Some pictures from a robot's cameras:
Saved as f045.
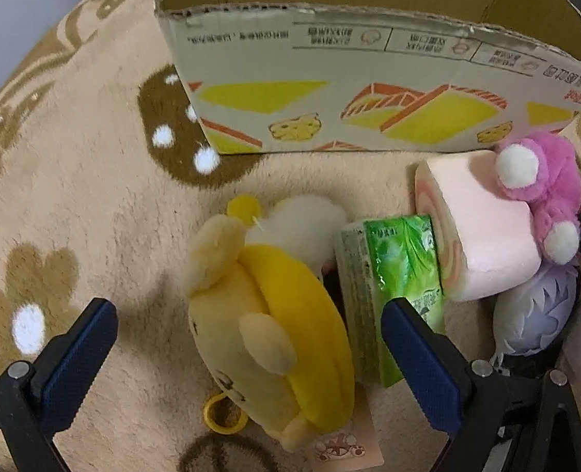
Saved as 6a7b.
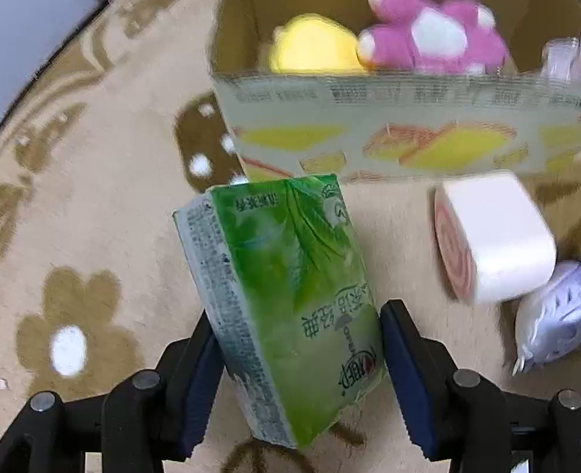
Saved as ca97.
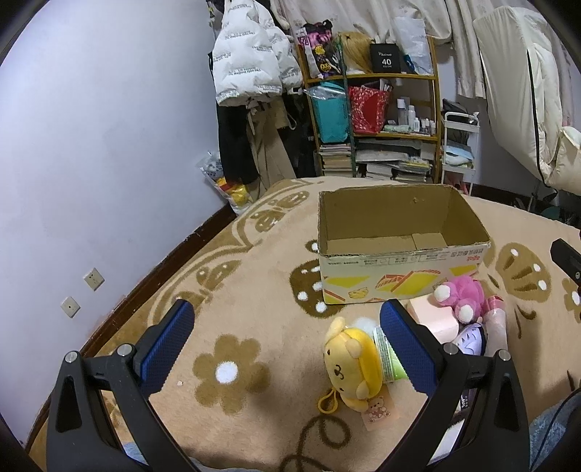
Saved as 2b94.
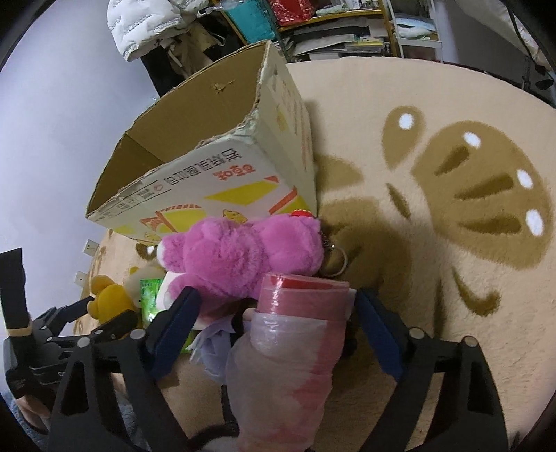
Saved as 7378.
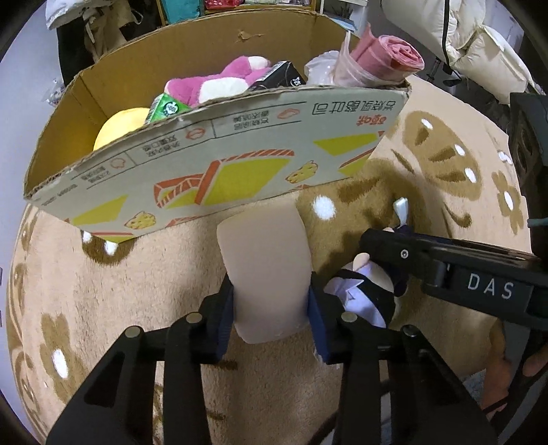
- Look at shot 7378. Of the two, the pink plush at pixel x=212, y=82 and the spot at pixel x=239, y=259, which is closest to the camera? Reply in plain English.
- That would be the spot at pixel x=239, y=259.
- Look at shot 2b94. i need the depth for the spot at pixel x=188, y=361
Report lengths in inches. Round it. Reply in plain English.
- The camera is 7 in from the spot at pixel x=188, y=361.
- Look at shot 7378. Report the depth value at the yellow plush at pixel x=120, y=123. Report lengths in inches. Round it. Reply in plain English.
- Approximately 5 in.
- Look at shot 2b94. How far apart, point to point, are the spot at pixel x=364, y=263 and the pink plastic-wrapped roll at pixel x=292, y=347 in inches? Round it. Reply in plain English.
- Estimated: 3 in.
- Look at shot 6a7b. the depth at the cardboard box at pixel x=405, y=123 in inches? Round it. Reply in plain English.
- 7 in, roughly.
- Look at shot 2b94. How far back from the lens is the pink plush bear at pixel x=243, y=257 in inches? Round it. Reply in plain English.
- That's 5 in.
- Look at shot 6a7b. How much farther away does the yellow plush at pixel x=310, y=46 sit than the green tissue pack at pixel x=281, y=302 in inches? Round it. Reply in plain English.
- 5 in, approximately.
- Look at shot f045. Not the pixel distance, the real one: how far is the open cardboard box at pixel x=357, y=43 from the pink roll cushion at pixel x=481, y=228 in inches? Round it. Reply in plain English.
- It comes to 4 in.
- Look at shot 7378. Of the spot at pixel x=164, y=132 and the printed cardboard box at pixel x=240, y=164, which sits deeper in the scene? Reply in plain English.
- That's the printed cardboard box at pixel x=240, y=164.
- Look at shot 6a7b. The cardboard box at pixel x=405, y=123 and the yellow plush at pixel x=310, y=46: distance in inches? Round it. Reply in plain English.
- 4 in
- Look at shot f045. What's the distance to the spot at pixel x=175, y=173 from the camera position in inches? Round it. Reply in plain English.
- Maybe 7 in.
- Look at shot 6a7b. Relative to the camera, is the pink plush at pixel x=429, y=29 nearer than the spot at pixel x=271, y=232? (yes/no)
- no
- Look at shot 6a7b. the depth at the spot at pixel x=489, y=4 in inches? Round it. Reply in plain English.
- Close to 9 in.
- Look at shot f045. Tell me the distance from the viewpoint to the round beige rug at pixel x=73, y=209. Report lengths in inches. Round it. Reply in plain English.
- It's roughly 7 in from the lens.
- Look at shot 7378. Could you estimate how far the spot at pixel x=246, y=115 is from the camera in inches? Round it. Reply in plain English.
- The depth is 3 in.
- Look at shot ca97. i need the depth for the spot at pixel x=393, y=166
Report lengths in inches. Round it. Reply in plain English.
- 43 in or so.
